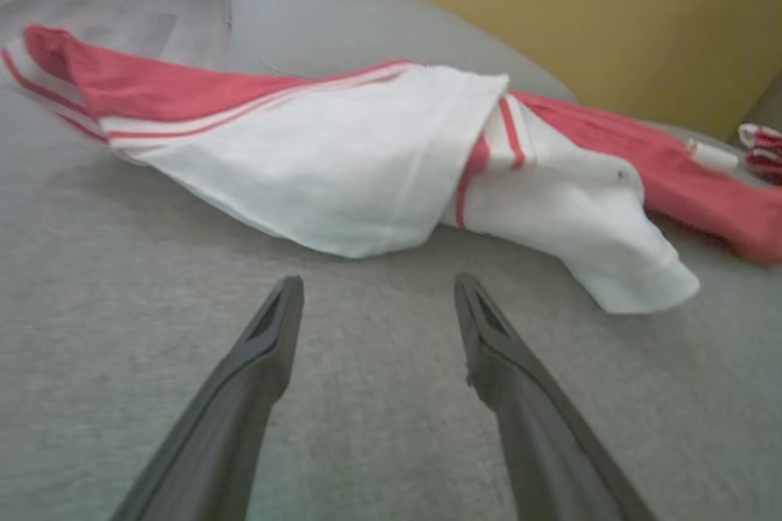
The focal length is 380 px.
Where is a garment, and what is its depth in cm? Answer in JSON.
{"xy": [332, 158], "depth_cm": 13.7}
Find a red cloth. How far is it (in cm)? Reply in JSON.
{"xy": [761, 218], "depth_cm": 20.9}
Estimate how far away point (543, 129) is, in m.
0.156
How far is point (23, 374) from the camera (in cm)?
10.3
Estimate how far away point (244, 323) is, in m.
0.128
